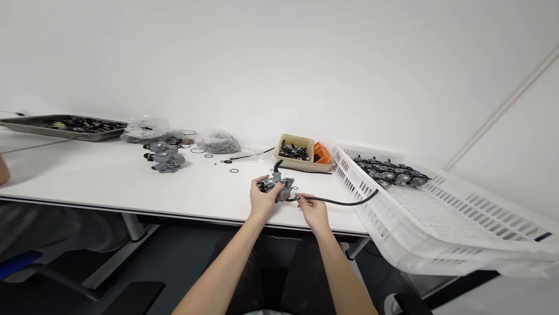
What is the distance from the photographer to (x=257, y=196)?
0.381m

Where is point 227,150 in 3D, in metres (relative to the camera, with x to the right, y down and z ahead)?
(-0.221, -0.042, 0.732)

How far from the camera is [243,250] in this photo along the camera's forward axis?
30.6cm

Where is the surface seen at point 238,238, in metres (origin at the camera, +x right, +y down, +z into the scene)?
(-0.074, 0.200, 0.316)

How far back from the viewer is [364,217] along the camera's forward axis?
1.392ft

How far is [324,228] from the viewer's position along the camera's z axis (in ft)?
1.127

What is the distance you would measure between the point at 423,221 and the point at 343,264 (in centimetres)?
35.4

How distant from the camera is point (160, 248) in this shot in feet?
3.400

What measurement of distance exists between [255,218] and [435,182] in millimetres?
766

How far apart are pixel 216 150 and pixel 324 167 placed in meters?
0.460

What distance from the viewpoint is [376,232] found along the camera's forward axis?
36.8cm

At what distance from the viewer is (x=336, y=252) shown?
1.006ft

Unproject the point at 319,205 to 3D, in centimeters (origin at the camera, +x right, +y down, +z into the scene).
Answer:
(9.5, 14.8, 37.6)

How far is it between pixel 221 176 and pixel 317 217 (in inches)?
15.04

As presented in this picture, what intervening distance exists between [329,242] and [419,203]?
472mm

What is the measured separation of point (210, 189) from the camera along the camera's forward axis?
1.933ft

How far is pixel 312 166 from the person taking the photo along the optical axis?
65.9 centimetres
